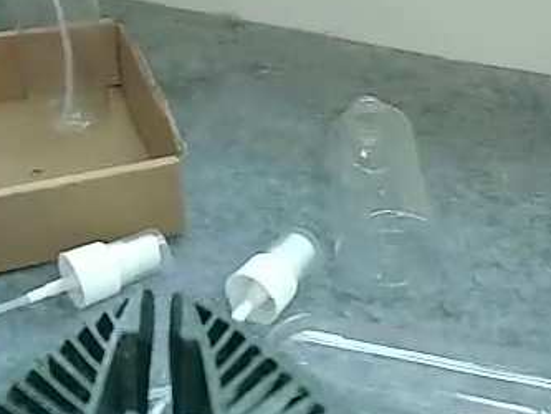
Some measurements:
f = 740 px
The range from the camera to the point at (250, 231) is 330 mm.
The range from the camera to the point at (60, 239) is 301 mm.
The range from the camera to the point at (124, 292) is 296 mm.
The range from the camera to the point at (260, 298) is 279 mm.
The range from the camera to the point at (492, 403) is 264 mm.
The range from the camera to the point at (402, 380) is 269 mm.
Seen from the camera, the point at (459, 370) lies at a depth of 274 mm.
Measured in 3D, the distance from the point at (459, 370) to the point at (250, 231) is 105 mm.
